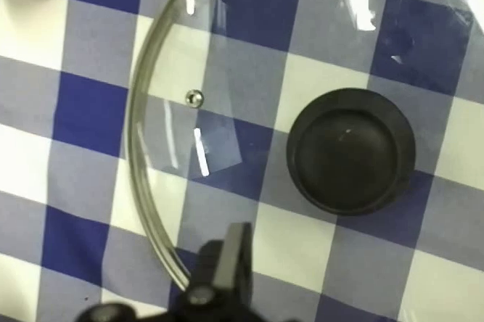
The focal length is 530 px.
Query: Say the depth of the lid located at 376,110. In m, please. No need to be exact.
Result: 0.23 metres.
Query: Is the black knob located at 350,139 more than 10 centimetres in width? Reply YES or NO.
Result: NO.
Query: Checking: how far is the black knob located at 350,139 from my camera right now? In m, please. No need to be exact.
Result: 0.22 metres.
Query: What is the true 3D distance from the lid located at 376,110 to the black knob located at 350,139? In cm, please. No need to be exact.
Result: 2 centimetres.
